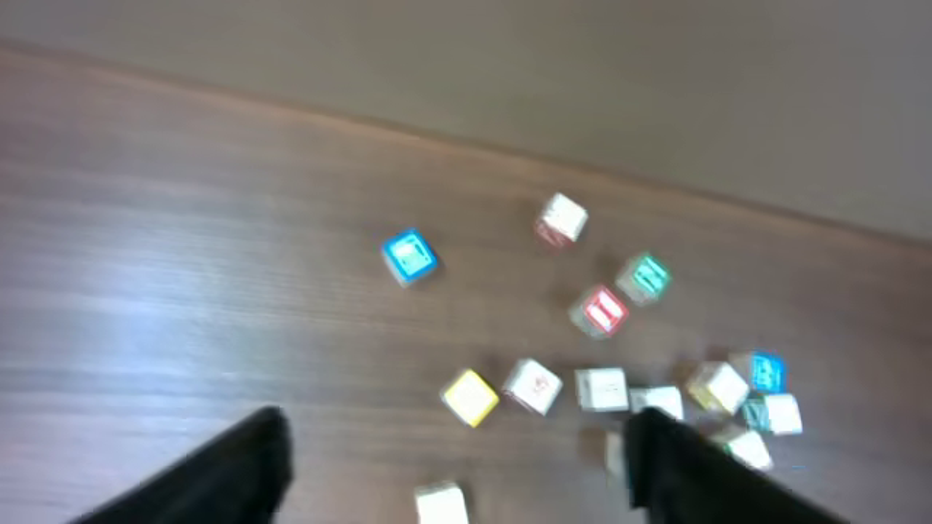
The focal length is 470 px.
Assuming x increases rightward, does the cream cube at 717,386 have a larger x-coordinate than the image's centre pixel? yes
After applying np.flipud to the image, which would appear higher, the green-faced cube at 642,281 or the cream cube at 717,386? the cream cube
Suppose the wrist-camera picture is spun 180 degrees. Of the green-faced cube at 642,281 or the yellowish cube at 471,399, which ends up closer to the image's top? the yellowish cube
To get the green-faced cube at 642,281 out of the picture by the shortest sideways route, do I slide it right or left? right
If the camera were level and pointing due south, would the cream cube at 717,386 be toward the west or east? west
